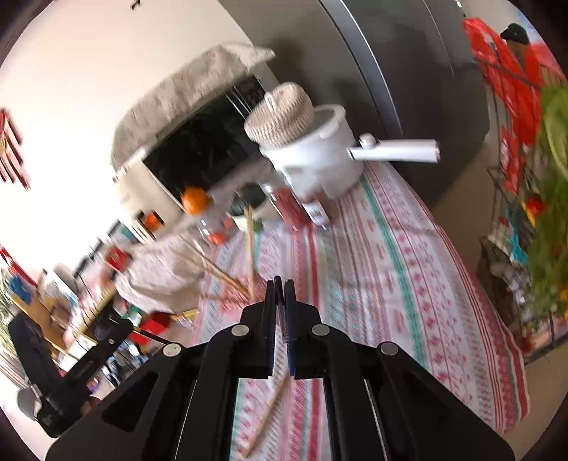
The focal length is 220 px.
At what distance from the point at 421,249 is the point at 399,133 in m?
0.343

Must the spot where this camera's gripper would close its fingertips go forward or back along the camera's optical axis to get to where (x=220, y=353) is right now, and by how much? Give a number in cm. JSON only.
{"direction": "back", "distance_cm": 6.5}

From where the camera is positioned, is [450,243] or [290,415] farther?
[450,243]

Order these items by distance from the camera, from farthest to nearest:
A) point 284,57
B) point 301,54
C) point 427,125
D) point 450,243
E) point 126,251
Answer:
1. point 126,251
2. point 284,57
3. point 301,54
4. point 427,125
5. point 450,243

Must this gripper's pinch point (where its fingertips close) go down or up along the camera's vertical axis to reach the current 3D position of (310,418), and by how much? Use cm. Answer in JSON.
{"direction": "down", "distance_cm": 23.6}

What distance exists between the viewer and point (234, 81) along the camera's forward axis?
0.543 metres

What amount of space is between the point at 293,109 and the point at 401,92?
0.303 meters

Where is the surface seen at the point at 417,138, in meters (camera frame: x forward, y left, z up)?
(0.497, -0.395, 0.276)

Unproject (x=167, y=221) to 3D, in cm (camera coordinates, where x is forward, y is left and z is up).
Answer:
(76.7, 43.6, 5.2)

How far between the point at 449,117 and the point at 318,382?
2.831 ft

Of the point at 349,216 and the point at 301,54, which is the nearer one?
the point at 349,216

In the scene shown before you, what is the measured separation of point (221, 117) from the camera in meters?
0.597

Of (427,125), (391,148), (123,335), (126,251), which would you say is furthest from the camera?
(126,251)

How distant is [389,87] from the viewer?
39.5 cm

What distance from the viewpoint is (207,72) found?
0.491 m

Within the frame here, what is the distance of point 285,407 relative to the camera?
0.884ft

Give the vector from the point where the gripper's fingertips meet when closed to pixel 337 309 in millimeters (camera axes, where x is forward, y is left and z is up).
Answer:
(224, -97, -92)

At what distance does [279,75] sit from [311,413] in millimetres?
1082

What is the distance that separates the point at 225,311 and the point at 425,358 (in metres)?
0.426

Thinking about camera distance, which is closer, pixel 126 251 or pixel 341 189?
pixel 341 189

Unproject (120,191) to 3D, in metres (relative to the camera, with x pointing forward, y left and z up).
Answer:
(0.634, 0.583, 0.159)

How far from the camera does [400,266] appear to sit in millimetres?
336

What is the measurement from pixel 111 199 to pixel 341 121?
0.819 meters

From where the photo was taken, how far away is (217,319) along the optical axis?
0.481 metres

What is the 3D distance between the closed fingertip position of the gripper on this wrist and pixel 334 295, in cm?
27.2

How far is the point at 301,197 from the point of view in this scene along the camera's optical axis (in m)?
0.442

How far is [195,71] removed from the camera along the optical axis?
476 mm
